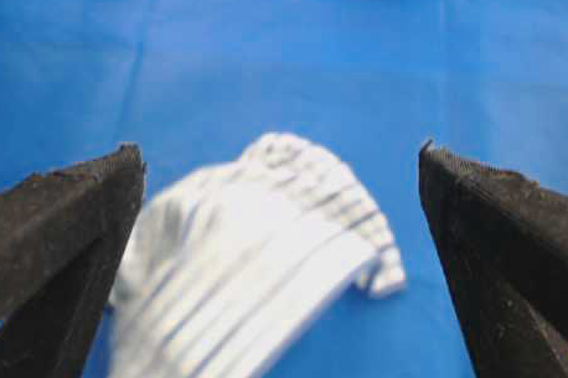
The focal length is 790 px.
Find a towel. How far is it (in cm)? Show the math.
Location: (246, 267)
Edges: (111, 354), (362, 185)
Apparent span = √((362 - 111)² + (354 - 185)²) = 303 px
Physical span ≈ 21.8 cm
Depth = focal length · physical span / apparent span = 790 · 21.8 / 303 = 56.8 cm
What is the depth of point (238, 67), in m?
0.71
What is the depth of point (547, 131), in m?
0.67
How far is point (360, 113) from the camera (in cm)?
67.5
